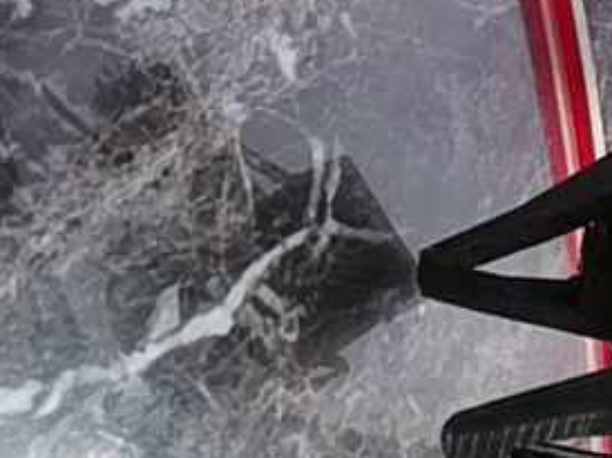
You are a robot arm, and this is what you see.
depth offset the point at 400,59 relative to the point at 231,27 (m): 0.06
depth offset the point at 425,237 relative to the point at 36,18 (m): 0.11
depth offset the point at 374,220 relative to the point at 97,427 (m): 0.08
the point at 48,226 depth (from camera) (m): 0.14
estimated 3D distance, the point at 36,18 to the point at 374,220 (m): 0.12
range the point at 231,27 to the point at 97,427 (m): 0.10
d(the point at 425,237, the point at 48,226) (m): 0.14
